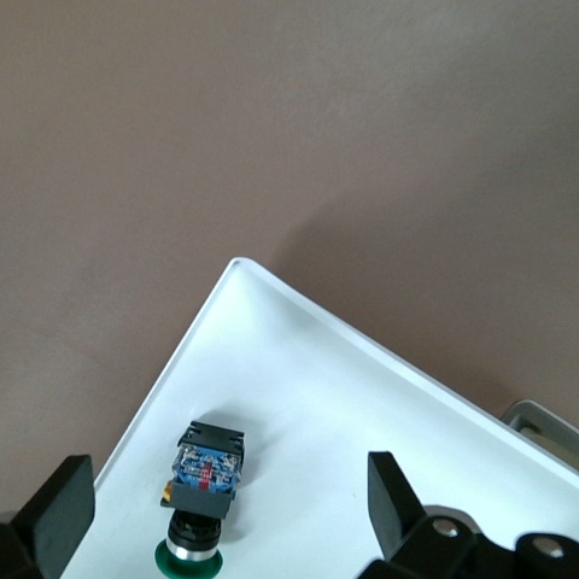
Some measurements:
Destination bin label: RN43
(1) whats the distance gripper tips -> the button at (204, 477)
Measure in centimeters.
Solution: 9.3 centimetres
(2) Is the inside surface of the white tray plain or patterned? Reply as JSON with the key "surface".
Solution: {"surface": "plain"}
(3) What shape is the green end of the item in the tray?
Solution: The green end is round.
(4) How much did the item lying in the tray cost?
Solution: Can't tell from the photo.
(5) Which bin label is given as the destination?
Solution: The destination bin label is RN43.
